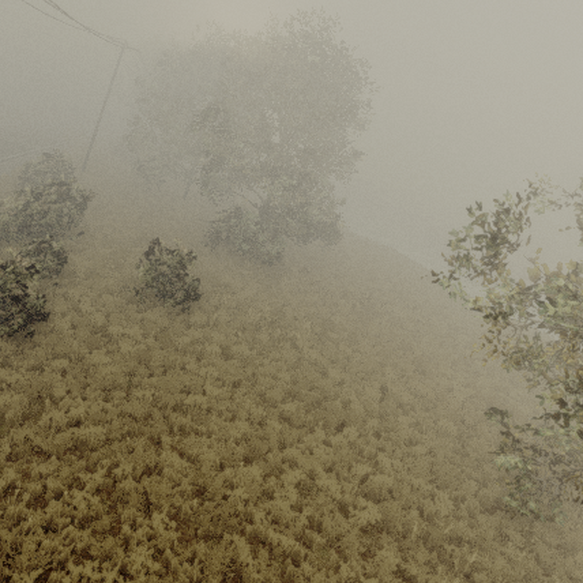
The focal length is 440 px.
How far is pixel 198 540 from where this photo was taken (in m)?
9.42

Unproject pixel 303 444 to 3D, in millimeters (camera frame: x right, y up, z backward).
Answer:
(295, -4204, -12819)

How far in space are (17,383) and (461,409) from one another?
1505 cm

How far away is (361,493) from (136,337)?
8.65 metres

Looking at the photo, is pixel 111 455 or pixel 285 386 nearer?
pixel 111 455

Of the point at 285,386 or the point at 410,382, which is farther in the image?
the point at 410,382

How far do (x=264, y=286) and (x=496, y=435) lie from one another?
39.3 feet

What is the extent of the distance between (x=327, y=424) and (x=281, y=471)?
8.20ft

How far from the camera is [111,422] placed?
457 inches

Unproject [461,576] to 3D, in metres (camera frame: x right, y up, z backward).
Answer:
(3.44, -5.76, -9.84)

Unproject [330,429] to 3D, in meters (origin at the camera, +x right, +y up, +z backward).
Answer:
(1.14, -4.09, -13.83)

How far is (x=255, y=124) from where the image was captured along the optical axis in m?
29.2

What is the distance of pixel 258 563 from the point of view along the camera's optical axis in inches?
358

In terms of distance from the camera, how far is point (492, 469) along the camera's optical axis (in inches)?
567

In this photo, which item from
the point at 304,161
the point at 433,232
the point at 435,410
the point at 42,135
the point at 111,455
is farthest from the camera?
the point at 433,232

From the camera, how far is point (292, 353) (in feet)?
56.5

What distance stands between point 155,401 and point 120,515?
3584mm

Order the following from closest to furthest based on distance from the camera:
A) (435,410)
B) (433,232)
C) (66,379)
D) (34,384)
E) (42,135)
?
(34,384) < (66,379) < (435,410) < (42,135) < (433,232)

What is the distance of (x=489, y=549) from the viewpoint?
11.5 meters

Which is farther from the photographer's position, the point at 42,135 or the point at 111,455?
the point at 42,135

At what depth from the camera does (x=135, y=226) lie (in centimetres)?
2699
